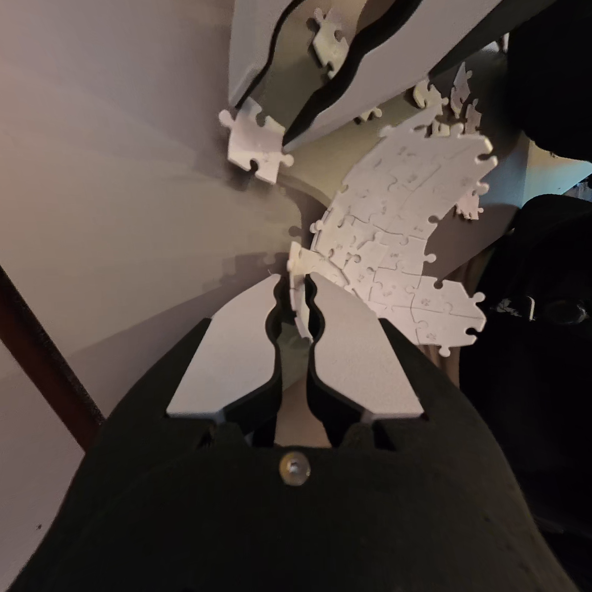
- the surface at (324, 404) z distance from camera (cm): 7
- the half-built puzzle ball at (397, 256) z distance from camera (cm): 17
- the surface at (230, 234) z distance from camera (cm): 13
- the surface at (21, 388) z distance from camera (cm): 10
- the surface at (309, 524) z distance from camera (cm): 4
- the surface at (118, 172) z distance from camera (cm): 10
